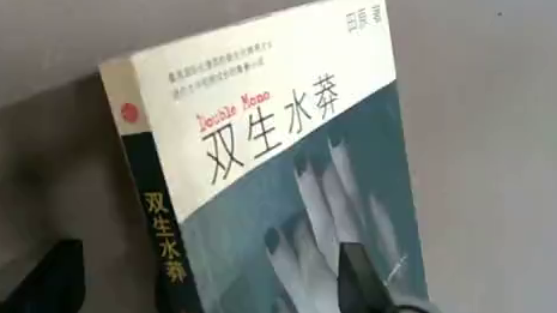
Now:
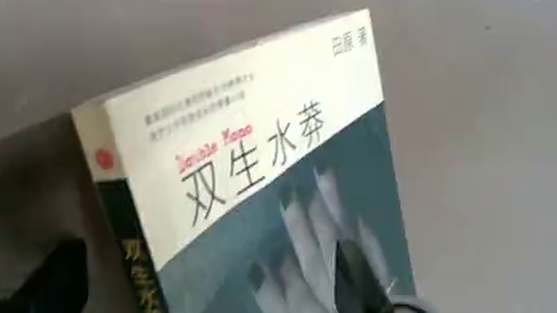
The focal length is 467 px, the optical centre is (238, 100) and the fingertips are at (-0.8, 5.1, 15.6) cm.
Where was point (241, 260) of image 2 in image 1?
[258, 223]
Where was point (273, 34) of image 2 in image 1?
[290, 8]
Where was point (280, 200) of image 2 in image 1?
[296, 168]
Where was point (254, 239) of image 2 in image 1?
[270, 204]
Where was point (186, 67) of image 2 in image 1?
[207, 31]
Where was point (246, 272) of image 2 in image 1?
[262, 235]
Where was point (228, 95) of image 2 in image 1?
[247, 61]
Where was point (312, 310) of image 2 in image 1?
[324, 278]
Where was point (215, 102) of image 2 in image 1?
[234, 66]
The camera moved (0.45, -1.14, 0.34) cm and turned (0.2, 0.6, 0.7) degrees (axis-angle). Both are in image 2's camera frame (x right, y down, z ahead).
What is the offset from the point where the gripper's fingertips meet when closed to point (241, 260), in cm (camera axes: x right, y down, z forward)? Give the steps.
In image 1: (258, 223)
Lens distortion: small
Without the rotation = (258, 223) rotated by (-0.2, -0.6, -0.7) degrees = (255, 224)
Shift in y = 224 - 260 = -36 px
Pixels from centre = 224 - 100 = 124 px
Depth = (focal length * move down - pixels from centre * move ahead) / shift = (467 * (-1.14) - 124 * 0.34) / (-36) = (-532.38 - 42.16) / (-36) = -574.54 / (-36) = 16.0 cm
Right of the camera = (x - centre x) * depth / focal length = (241 - 238) * 16.0 / 467 = 0.1 cm
Down from the camera = (y - centre y) * depth / focal length = (260 - 100) * 16.0 / 467 = 5.5 cm
Offset = (right, down, depth) - fingertips = (0.1, 5.5, 16.0) - (-0.8, 5.1, 15.6) = (0.9, 0.4, 0.4) cm
Between the fingers? yes
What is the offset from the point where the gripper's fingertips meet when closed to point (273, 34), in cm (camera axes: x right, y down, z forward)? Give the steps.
In image 1: (290, 8)
Lens distortion: small
Without the rotation = (290, 8) rotated by (-0.2, -0.6, -0.7) degrees = (284, 9)
Shift in y = 9 - 34 = -25 px
Pixels from centre = 9 - 100 = -91 px
Depth = (focal length * move down - pixels from centre * move ahead) / shift = (467 * (-1.14) - (-91) * 0.34) / (-25) = (-532.38 - (-30.94)) / (-25) = -501.44 / (-25) = 20.1 cm
Right of the camera = (x - centre x) * depth / focal length = (273 - 238) * 20.1 / 467 = 1.5 cm
Down from the camera = (y - centre y) * depth / focal length = (34 - 100) * 20.1 / 467 = -2.8 cm
Offset = (right, down, depth) - fingertips = (1.5, -2.8, 20.1) - (-0.8, 5.1, 15.6) = (2.3, -7.9, 4.5) cm
Between the fingers? no
